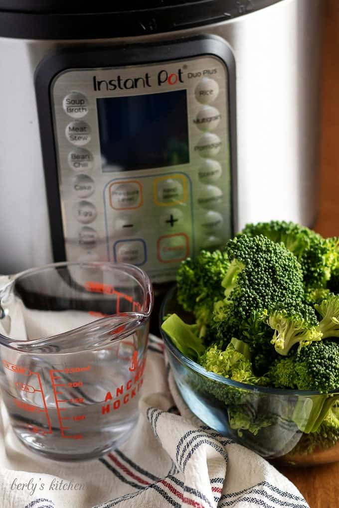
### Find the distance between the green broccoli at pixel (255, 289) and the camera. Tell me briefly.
699mm, roughly.

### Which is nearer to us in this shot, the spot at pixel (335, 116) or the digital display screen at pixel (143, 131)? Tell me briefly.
The digital display screen at pixel (143, 131) is nearer.

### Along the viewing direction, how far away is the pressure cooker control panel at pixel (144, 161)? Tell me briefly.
Close to 760mm.

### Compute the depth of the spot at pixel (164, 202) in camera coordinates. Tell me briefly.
I'd say 779mm.

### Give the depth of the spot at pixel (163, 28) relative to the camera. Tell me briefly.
The depth is 715mm.

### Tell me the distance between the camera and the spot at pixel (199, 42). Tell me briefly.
Depth: 727mm.

